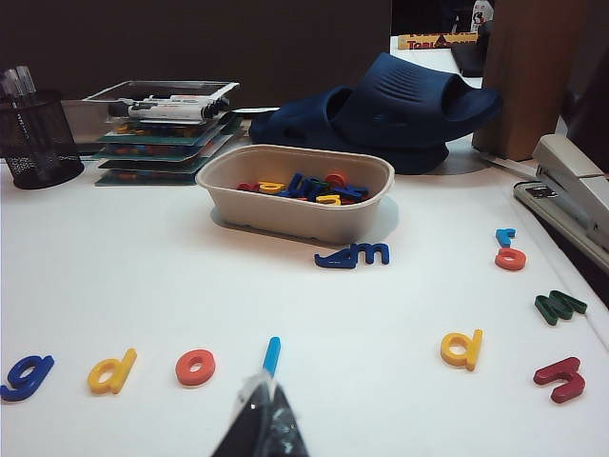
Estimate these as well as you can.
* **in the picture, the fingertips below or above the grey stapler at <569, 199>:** Below.
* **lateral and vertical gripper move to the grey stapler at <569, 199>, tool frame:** Right by 232 mm / down by 98 mm.
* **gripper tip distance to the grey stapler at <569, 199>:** 378 mm.
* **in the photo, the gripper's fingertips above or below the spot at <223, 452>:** Above.
